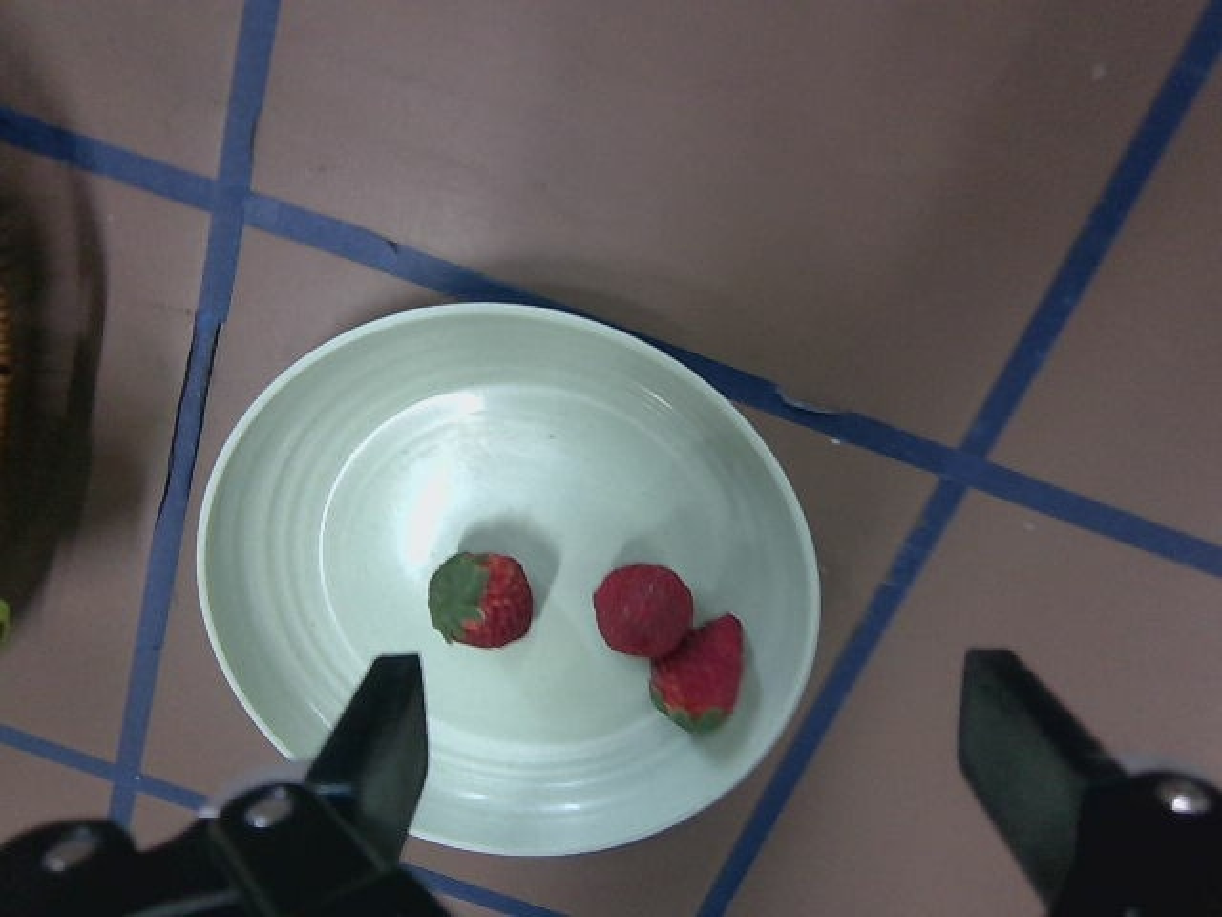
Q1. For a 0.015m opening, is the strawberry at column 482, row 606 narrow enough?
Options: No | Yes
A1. No

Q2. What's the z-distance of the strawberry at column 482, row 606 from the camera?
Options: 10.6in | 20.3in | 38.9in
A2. 10.6in

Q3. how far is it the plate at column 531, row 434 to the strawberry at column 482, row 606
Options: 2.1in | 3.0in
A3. 2.1in

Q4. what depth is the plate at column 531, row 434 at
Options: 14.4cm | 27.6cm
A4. 27.6cm

